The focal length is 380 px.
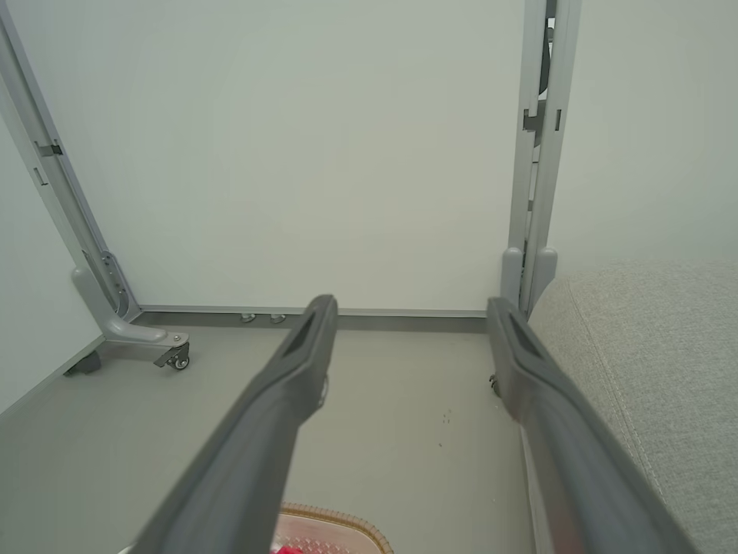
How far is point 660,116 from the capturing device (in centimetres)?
59.0

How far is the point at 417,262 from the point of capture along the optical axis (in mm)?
815

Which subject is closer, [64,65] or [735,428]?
[735,428]

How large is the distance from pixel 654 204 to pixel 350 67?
24.01 inches

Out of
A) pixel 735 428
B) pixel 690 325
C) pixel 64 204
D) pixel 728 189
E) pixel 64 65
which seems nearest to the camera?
pixel 735 428

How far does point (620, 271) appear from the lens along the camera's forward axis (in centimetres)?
42.8

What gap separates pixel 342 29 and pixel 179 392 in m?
0.790

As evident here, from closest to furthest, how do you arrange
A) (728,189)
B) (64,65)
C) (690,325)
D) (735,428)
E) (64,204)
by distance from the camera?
(735,428) → (690,325) → (728,189) → (64,65) → (64,204)

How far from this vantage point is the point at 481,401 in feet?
2.345

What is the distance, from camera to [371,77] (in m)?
0.662

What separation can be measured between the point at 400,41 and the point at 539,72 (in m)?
0.239

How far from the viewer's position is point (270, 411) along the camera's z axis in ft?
0.247

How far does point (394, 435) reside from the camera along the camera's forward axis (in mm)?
673

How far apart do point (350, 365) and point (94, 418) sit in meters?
0.538

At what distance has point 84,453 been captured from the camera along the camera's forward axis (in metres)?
0.730

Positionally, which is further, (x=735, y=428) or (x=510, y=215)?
(x=510, y=215)

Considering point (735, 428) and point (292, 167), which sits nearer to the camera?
point (735, 428)

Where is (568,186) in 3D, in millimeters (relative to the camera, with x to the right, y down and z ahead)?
(372, -169, 677)

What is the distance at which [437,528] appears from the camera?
0.526 m

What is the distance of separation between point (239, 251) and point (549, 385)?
2.897 ft

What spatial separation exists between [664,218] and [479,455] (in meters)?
0.557

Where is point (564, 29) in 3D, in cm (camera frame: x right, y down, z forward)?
(31.1, -39.5, 56.8)

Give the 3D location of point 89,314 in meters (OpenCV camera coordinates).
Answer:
(-0.630, 0.084, 0.882)
